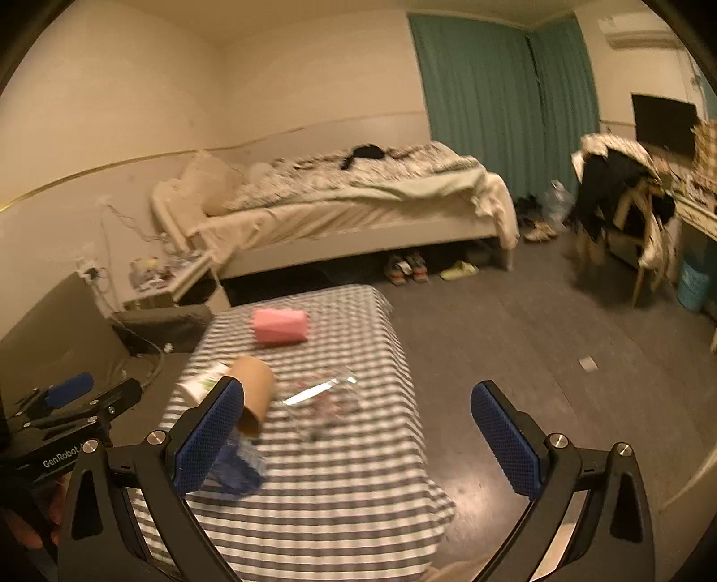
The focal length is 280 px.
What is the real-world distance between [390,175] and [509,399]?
49.97 inches

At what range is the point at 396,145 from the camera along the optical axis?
2.552m

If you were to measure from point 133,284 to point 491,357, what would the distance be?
1.795 metres

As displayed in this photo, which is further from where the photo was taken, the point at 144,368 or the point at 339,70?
the point at 339,70

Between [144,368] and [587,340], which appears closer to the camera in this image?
[144,368]

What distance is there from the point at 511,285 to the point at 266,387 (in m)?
1.523

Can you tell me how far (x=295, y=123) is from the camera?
240.1cm

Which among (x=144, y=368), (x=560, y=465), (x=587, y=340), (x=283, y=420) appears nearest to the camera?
(x=560, y=465)

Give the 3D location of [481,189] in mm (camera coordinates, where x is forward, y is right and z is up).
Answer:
(1342, 687, 622)

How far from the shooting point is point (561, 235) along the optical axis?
1.990m

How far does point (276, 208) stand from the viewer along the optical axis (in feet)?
4.800

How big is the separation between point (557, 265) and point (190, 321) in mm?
2141

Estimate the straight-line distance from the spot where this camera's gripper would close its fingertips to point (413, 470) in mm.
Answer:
211

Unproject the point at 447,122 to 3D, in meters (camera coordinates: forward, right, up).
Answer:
(2.435, 0.966, 1.942)

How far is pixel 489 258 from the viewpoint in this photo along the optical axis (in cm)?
173.4

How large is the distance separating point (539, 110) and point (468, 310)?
3.045m

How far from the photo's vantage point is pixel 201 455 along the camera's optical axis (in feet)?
0.225

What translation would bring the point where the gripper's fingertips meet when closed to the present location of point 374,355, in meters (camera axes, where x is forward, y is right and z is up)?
(0.306, 0.025, -0.051)

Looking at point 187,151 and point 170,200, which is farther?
point 187,151

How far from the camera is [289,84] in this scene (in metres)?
2.164

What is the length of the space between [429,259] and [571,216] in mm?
1067

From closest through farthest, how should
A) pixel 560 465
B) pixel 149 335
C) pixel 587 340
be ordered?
pixel 560 465 < pixel 149 335 < pixel 587 340

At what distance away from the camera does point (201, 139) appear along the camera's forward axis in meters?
1.831

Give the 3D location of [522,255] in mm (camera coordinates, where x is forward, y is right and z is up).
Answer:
(1755, 1205, 336)

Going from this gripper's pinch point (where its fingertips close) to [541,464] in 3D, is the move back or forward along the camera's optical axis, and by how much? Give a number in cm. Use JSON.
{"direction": "back", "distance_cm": 7.4}

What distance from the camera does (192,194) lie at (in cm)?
158.3

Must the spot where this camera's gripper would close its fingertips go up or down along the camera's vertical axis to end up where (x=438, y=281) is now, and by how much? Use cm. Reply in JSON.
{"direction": "up", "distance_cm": 15.6}
